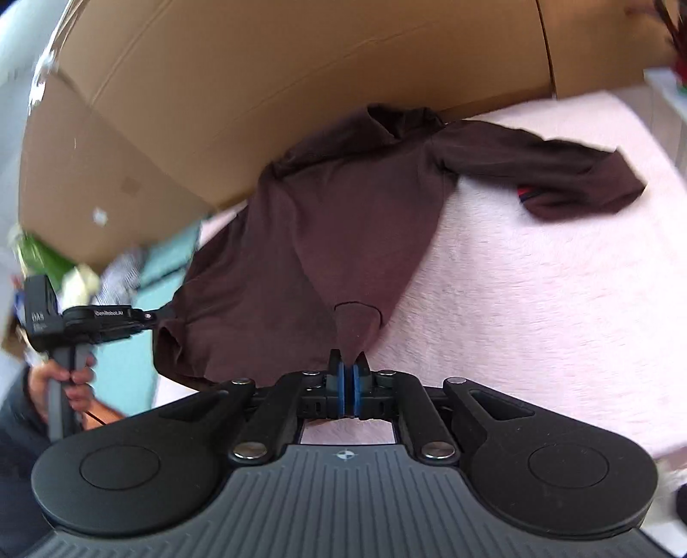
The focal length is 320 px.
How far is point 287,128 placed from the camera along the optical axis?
43.5 cm

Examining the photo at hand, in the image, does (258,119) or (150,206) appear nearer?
(258,119)

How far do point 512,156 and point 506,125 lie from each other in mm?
123

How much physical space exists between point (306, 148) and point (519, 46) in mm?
327

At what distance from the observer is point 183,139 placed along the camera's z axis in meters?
0.451

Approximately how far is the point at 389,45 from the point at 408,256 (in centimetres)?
25.5

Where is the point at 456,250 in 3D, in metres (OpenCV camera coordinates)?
(0.105, -0.033, 0.293)

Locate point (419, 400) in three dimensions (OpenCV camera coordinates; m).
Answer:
(0.020, 0.031, 0.081)

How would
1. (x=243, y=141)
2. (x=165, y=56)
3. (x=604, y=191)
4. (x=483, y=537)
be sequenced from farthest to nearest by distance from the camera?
(x=243, y=141) > (x=165, y=56) > (x=604, y=191) > (x=483, y=537)

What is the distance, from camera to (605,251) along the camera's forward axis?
0.208m

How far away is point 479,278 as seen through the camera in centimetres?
26.6

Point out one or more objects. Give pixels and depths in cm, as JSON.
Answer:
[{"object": "tall cardboard wall", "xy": [300, 86], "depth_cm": 36.5}, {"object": "pale pink towel-covered table", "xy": [536, 300], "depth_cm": 22.8}]

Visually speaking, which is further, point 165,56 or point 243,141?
point 243,141

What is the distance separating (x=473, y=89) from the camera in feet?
1.120

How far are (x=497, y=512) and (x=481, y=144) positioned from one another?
0.365 meters

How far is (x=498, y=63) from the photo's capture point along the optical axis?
0.297 m

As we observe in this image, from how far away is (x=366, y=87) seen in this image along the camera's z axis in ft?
1.190

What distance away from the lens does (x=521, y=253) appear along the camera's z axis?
0.832 feet
